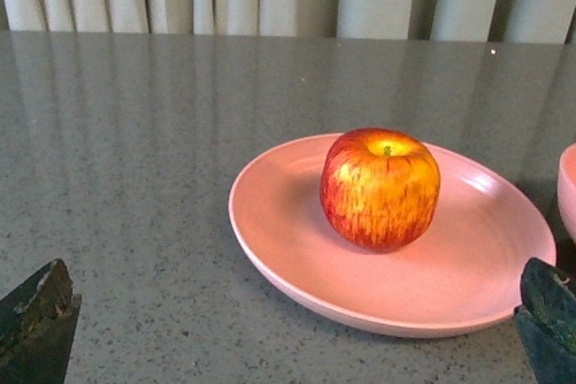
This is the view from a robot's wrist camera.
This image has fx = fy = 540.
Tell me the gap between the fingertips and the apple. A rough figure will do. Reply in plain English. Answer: 211 millimeters away.
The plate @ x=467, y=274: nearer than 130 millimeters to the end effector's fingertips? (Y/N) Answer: N
